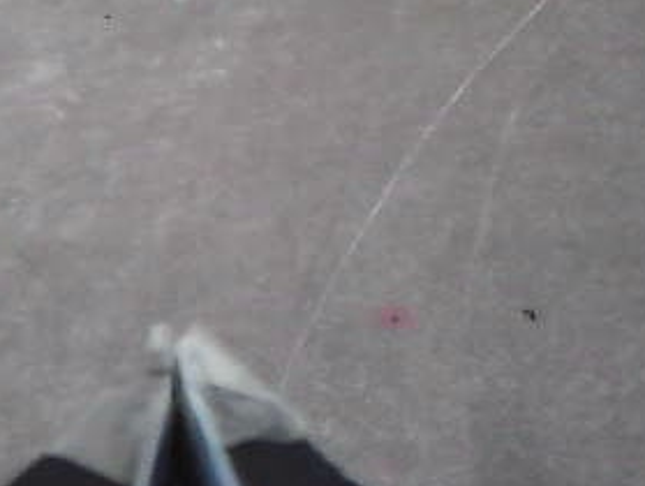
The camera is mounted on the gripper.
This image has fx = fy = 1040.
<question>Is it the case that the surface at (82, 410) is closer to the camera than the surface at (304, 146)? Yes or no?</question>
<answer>Yes</answer>
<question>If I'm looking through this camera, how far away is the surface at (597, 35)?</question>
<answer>About 41.6 centimetres from the camera.</answer>
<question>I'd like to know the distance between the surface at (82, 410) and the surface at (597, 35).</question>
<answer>Just about 24.6 centimetres.</answer>
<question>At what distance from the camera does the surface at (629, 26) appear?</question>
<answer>Its depth is about 41.7 centimetres.</answer>
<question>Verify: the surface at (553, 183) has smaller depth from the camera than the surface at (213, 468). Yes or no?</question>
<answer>No</answer>
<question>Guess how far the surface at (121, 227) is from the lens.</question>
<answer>The surface at (121, 227) sits about 36.6 centimetres away.</answer>
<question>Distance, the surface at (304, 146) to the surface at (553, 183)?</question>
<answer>They're about 9.1 centimetres apart.</answer>
